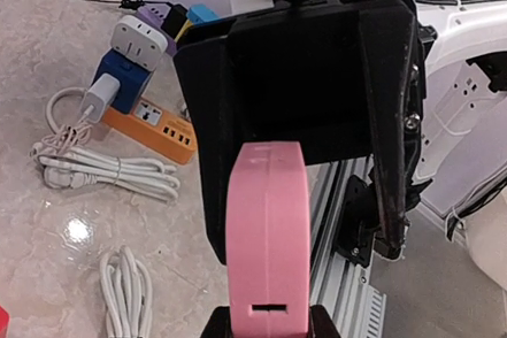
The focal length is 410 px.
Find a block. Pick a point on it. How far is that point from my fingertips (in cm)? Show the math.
Where the fingertips would meet: at (267, 321), depth ≈ 9.4 cm
Block: at (268, 258), depth ≈ 7.5 cm
Ahead = object depth - fingertip depth = 7.5 - 9.4 = -1.9 cm
Right of the fingertips ≈ 0.0 cm
Down from the fingertips ≈ -2.4 cm
Distance = √(ahead² + right² + down²) = √((-1.9)² + 0.0² + (-2.4)²) = 3.1 cm
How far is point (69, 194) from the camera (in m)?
0.405
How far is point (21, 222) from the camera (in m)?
0.349
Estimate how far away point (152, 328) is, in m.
0.355
